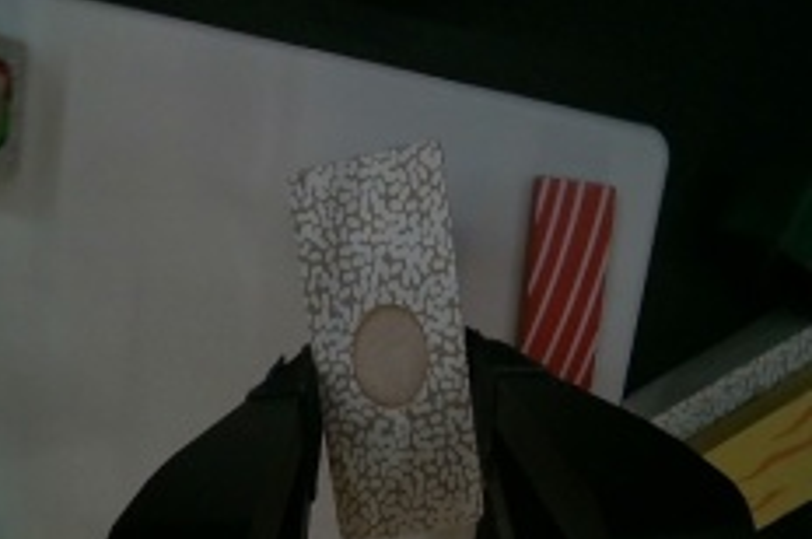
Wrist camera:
Grasp planning: width of the rice? Tell me briefly.
Maybe 0.035 m.
Which is closer: the rice, the red striped strip? Tell me briefly.
Looks like the rice.
How far off is the rice at (x=383, y=344) from the red striped strip at (x=572, y=260)? Tell me briefly.
About 0.094 m, straight-line.
